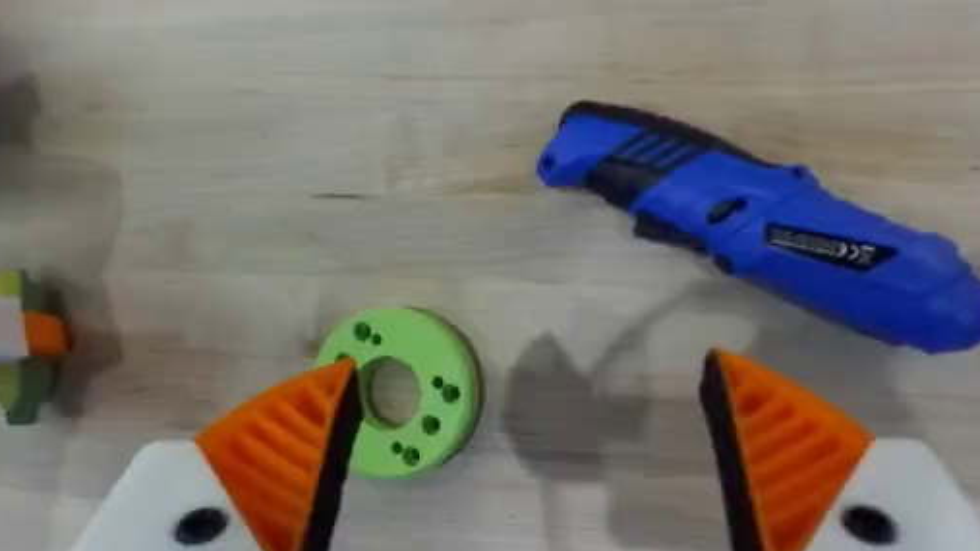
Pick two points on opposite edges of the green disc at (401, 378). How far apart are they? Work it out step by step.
Actual size ≈ 8.5 cm
Endpoints: (380, 310), (431, 469)
Size in the image = √((431 - 380)² + (469 - 310)²) = 167 px
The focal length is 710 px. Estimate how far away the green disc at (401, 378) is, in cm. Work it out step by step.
Depth = focal length × actual size / size in the image = 710 × 8.5 / 167 = 36.1 cm
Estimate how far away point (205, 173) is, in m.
0.415
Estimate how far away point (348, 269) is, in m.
0.391
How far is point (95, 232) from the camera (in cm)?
43.2
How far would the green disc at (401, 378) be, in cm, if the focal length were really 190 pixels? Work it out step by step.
Depth = focal length × actual size / size in the image = 190 × 8.5 / 167 = 9.7 cm
